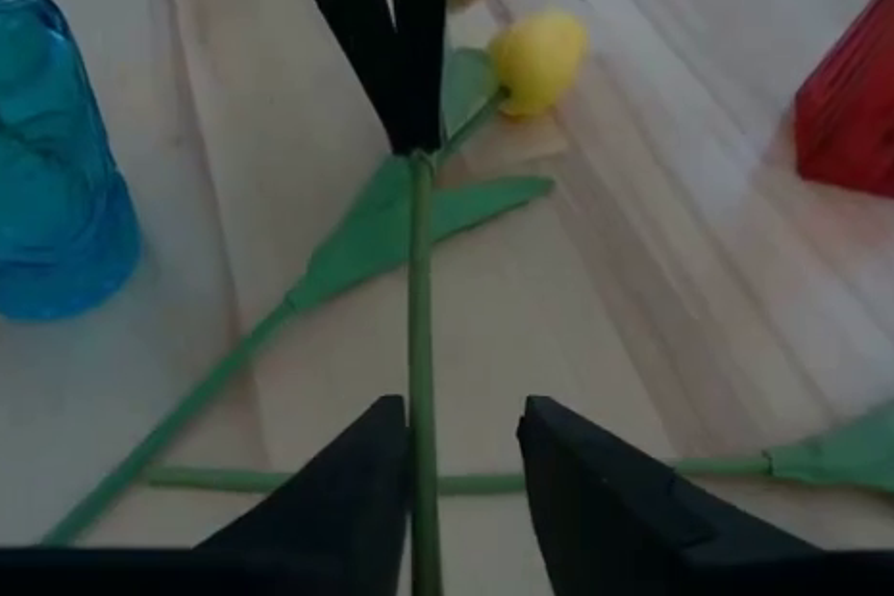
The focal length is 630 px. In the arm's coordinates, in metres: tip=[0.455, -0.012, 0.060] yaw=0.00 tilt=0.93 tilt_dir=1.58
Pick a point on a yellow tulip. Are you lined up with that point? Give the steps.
Yellow tulip: at (535, 50)
Going straight down, the gripper lands at: (454, 525)
Error right in the image ≈ 0.034 m
Error up in the image ≈ 0.163 m
Image right, in the arm's axes = (cos(yaw), sin(yaw)) = (cos(0.00), sin(0.00)) = (1.000, 0.000)
Image up, in the arm's axes = (-sin(yaw), cos(yaw)) = (0.000, 1.000)
Move = error right · image right + error up · image up = 0.034 · (1.000, 0.000) + 0.163 · (0.000, 1.000) = (0.034, 0.163) m
New position = tip + move = (0.455, -0.012) + (0.034, 0.163) = (0.489, 0.151) m
Length of the move = √(0.034² + 0.163²) = 0.167 m
Lined up (within 0.02 m)? 0.167 ≥ 0.02, so no
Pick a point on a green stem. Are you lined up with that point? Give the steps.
Green stem: at (91, 506)
Going straight down, the gripper lands at: (454, 525)
Error right in the image ≈ -0.098 m
Error up in the image ≈ 0.003 m
Image right, in the arm's axes = (cos(yaw), sin(yaw)) = (cos(0.00), sin(0.00)) = (1.000, 0.000)
Image up, in the arm's axes = (-sin(yaw), cos(yaw)) = (0.000, 1.000)
Move = error right · image right + error up · image up = -0.098 · (1.000, 0.000) + 0.003 · (0.000, 1.000) = (-0.098, 0.003) m
New position = tip + move = (0.455, -0.012) + (-0.098, 0.003) = (0.357, -0.009) m
Length of the move = √((-0.098)² + 0.003²) = 0.098 m
Lined up (within 0.02 m)? 0.098 ≥ 0.02, so no
